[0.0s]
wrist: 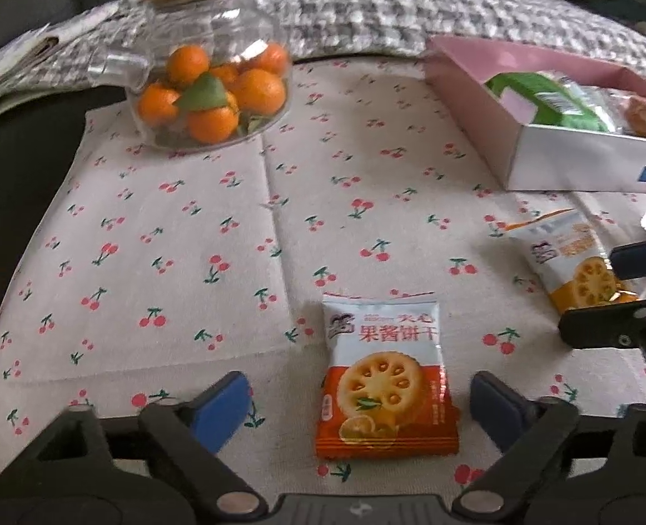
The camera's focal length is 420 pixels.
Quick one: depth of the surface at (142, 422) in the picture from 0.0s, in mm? 86 millimeters
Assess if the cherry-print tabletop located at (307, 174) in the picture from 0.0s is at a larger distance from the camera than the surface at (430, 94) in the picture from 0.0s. No
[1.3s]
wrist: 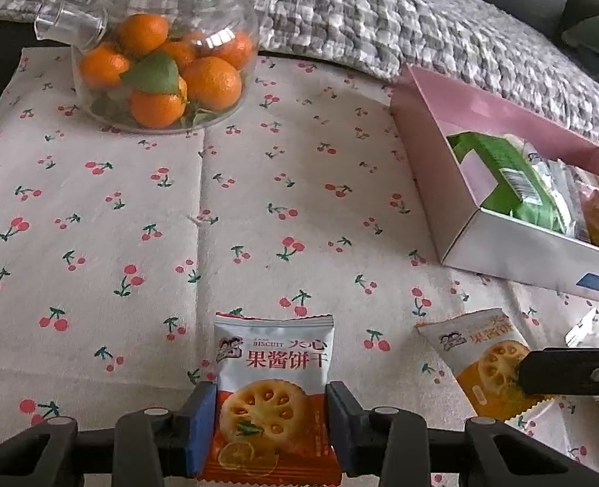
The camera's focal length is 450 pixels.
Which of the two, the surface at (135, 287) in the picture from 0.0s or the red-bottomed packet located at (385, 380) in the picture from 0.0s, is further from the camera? The surface at (135, 287) in the picture from 0.0s
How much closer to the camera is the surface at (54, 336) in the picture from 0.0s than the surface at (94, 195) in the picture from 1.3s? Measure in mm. 53 millimeters
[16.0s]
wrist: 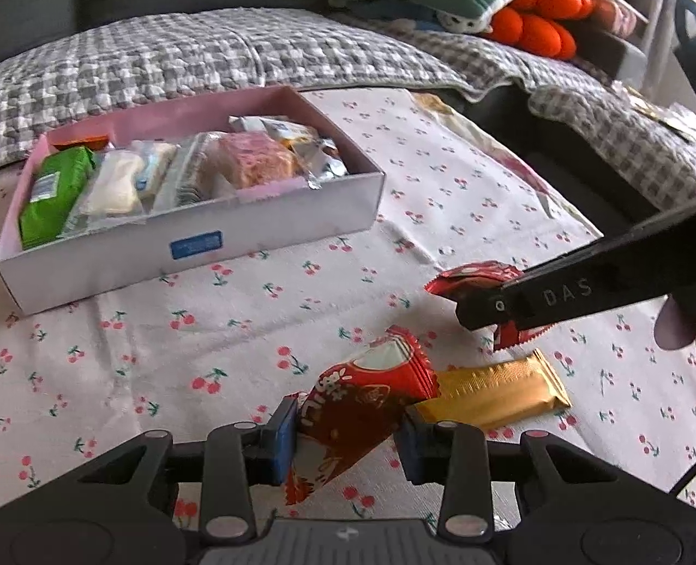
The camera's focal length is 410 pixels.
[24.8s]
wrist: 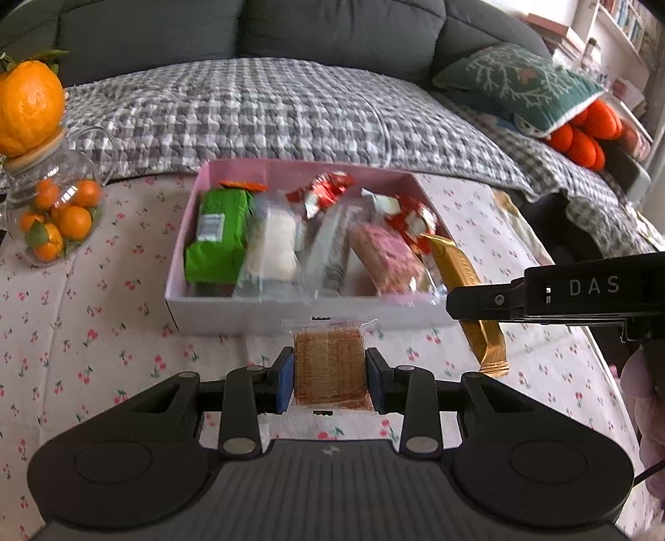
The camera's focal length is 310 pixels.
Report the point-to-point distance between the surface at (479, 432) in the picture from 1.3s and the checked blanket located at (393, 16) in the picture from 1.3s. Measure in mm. 413 millimeters
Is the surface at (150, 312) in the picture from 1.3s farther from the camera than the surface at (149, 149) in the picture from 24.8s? No
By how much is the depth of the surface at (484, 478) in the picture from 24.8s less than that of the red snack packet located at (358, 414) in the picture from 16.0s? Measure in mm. 80 millimeters
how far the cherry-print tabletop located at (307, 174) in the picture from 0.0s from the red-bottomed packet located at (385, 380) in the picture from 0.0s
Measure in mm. 153 millimeters
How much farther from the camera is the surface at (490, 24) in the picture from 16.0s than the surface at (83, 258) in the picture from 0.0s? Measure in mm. 500 millimeters
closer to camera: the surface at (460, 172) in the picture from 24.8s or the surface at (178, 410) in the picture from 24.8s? The surface at (178, 410) in the picture from 24.8s
